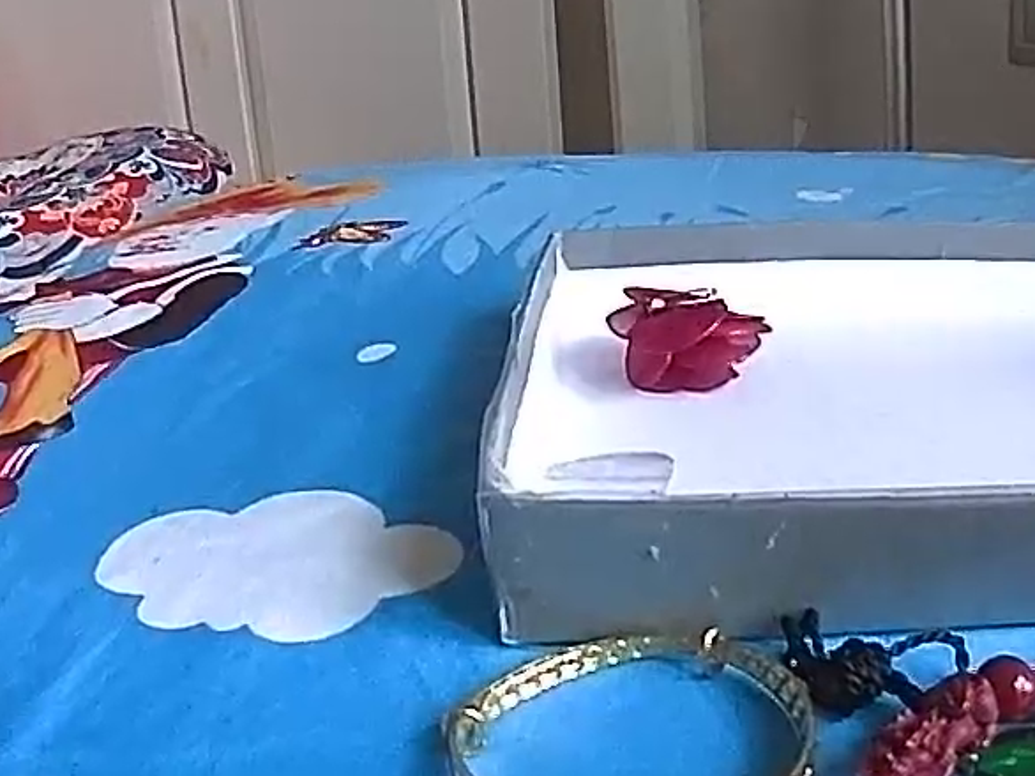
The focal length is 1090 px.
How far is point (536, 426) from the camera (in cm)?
27.0
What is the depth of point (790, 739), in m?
0.183
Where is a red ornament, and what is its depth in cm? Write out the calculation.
Position in the image: (684, 340)
Opposite edges: (622, 338), (756, 346)
Size in pixels = sqrt((756 - 622)**2 + (346 - 338)**2) = 134 px
True size ~ 3.8 cm
Distance from the camera = focal length * true size / size in pixels = 1090 * 3.8 / 134 = 30.9 cm
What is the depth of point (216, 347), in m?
0.371
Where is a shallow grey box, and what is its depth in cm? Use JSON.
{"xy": [988, 554], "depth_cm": 19.6}
